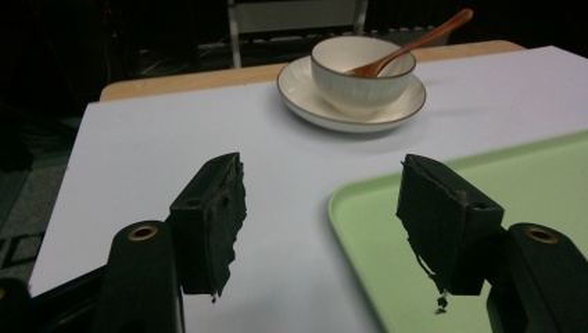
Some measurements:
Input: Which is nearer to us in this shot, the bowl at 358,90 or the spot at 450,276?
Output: The spot at 450,276 is nearer the lens.
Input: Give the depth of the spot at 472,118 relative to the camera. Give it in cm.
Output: About 37.9 cm from the camera.
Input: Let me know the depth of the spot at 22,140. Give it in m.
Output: Estimated at 1.140 m.
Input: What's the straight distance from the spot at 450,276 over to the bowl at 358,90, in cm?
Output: Just about 25.0 cm.
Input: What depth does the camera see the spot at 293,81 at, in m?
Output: About 0.396 m.
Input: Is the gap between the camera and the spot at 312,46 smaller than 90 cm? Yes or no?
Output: no
